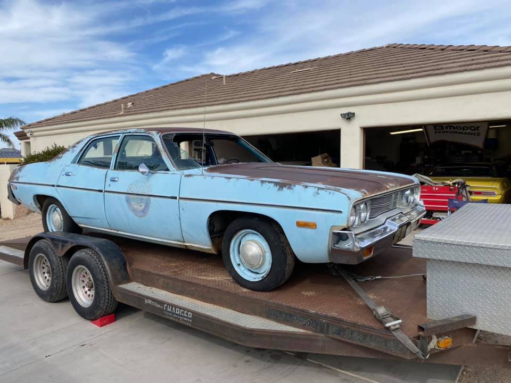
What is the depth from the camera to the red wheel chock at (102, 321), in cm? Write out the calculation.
Opposite edges: (92, 323), (115, 315)
Actual size parallel to the image plane: about 24.7 cm
Apparent size = sqrt((115 - 92)^2 + (323 - 315)^2) = 24 px
Focal length: about 400 px
Depth = focal length * actual size / apparent size = 400 * 24.7 / 24 = 411.7 cm
